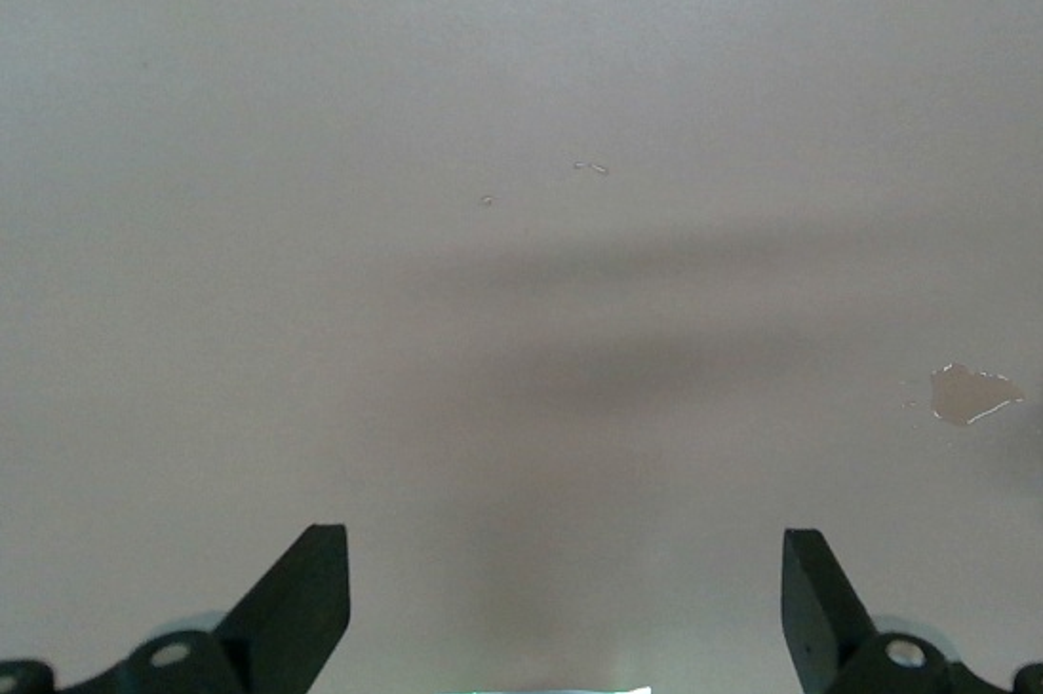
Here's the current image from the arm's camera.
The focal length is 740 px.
**Teleop here, how wide is the stain @ (x=965, y=396) so I can set the jaws? Round it. Say it as you would aloud.**
Two inches.

**i need the depth for the stain @ (x=965, y=396)
Round it. Say it as you would aloud.**
Twenty-two inches.

